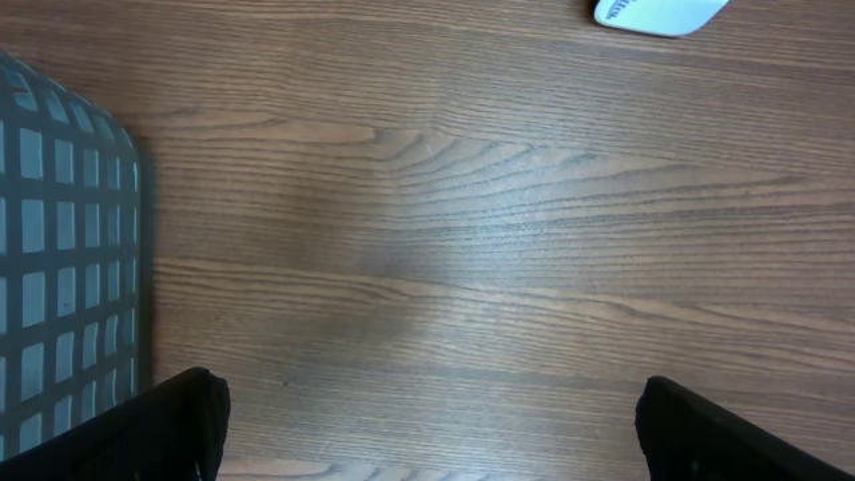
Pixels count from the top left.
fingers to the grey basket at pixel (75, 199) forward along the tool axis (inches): 6.0
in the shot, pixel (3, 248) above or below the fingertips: above
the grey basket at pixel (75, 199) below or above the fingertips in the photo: above
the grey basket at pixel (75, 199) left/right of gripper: left
